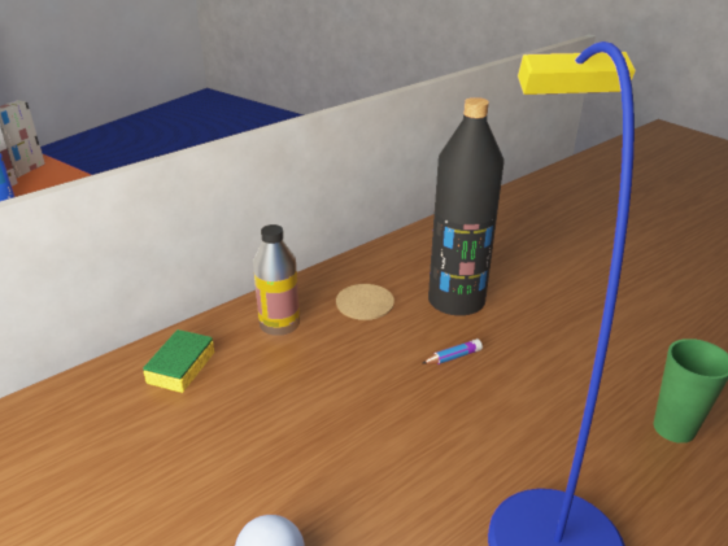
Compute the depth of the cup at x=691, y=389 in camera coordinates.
76 cm.
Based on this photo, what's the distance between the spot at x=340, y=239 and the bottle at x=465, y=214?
58 cm.
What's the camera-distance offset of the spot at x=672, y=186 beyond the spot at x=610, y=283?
85 cm.
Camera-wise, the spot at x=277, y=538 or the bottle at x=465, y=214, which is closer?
The spot at x=277, y=538.
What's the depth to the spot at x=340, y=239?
147 cm.
